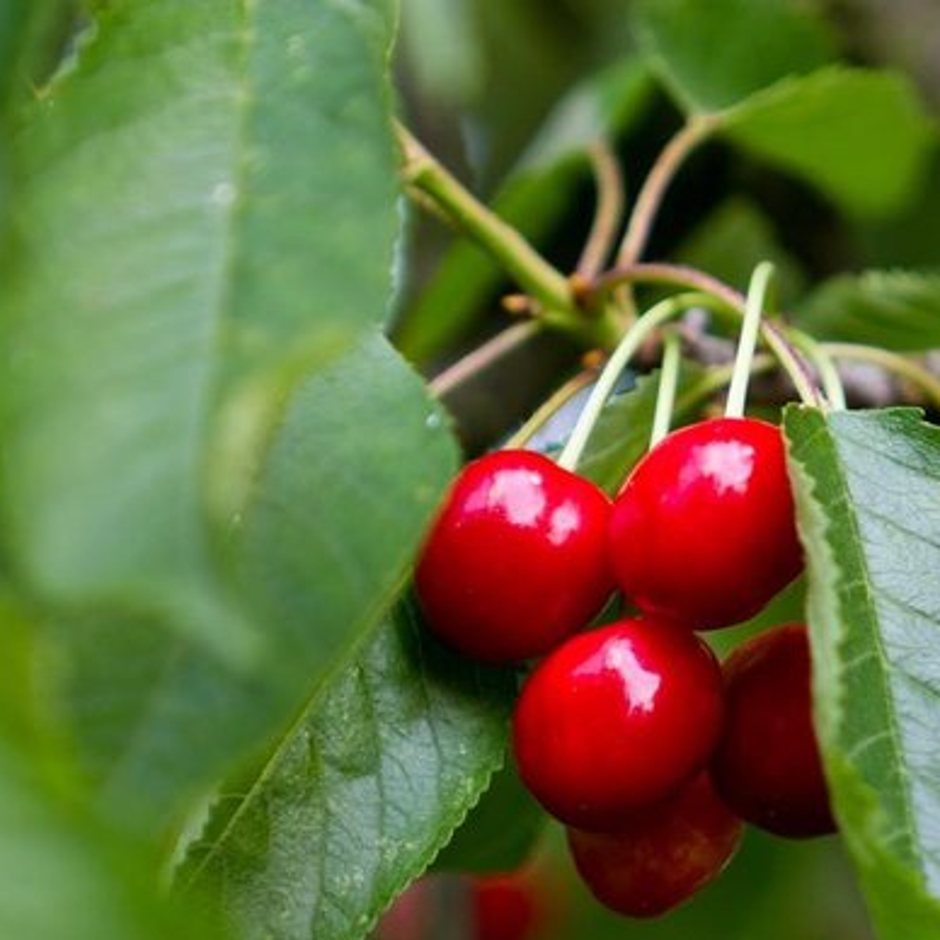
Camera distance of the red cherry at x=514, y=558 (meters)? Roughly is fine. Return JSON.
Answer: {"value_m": 0.36}
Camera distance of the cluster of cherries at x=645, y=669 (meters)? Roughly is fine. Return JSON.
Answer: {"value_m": 0.35}
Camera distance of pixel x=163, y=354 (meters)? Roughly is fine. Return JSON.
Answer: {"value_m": 0.28}
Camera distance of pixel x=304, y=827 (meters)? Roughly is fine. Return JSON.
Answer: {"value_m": 0.36}
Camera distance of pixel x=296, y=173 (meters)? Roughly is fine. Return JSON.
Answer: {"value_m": 0.30}
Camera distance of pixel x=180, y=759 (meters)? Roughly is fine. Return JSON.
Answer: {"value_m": 0.28}
